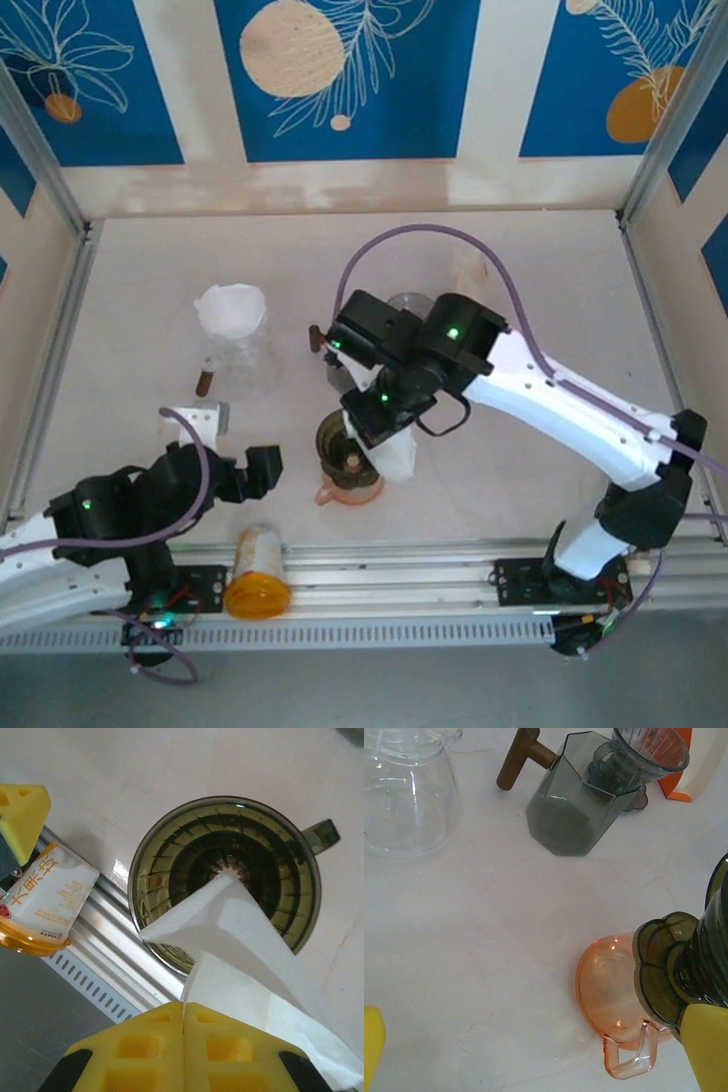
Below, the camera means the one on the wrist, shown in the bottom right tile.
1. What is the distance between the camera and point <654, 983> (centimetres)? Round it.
20 centimeters.
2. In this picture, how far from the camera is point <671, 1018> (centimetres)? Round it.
19 centimeters.
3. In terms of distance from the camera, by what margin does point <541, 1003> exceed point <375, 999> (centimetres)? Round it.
5 centimeters.
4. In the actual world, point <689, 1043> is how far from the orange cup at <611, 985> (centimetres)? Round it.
16 centimeters.
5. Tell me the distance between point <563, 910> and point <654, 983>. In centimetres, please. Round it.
13 centimeters.
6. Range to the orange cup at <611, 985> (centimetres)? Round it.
26 centimeters.
